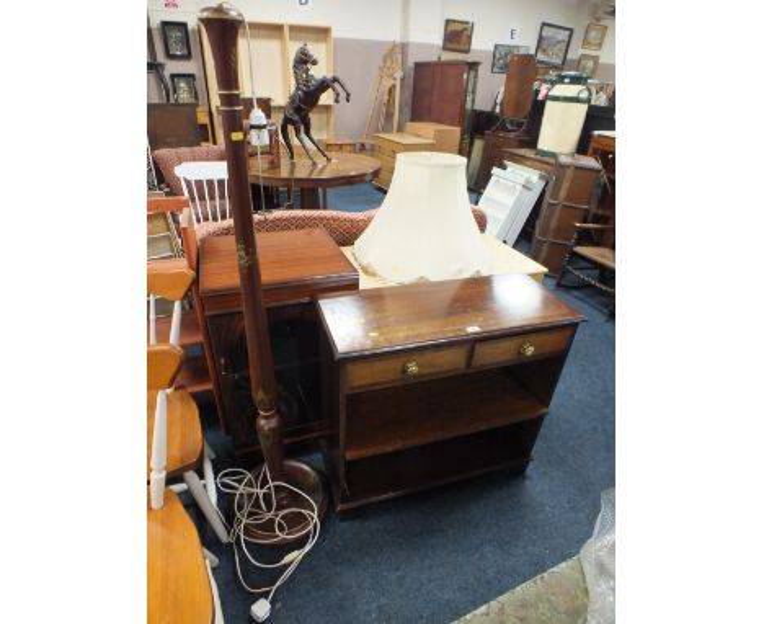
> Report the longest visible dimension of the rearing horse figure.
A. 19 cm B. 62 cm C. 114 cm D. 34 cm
B
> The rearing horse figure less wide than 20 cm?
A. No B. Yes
A
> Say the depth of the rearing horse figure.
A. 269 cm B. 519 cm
A
